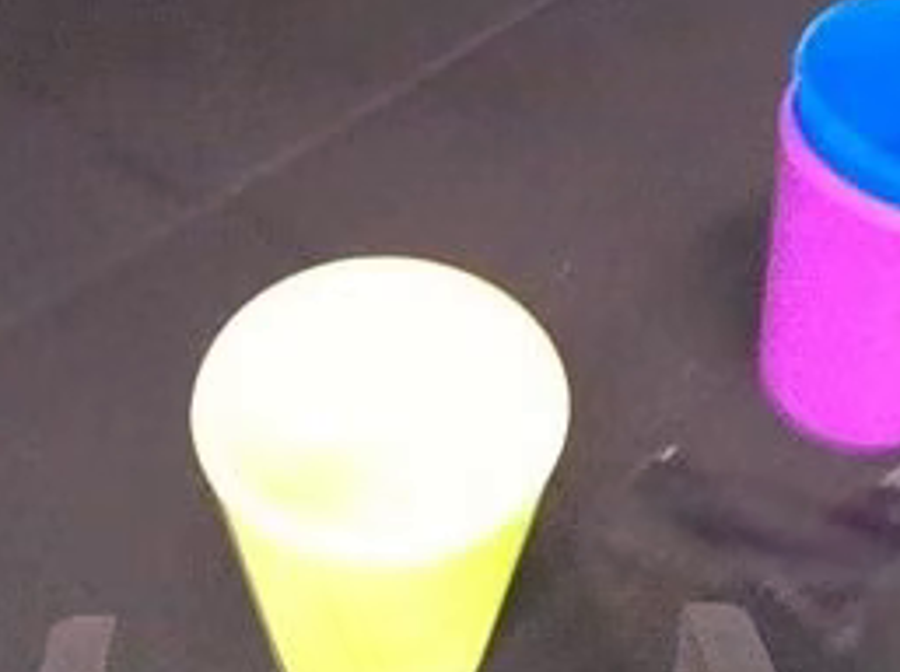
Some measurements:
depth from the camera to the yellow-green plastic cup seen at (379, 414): 27.2 cm
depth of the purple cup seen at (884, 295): 28.2 cm
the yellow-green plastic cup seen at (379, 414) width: 5.9 cm
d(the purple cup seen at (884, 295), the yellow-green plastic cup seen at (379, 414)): 10.7 cm
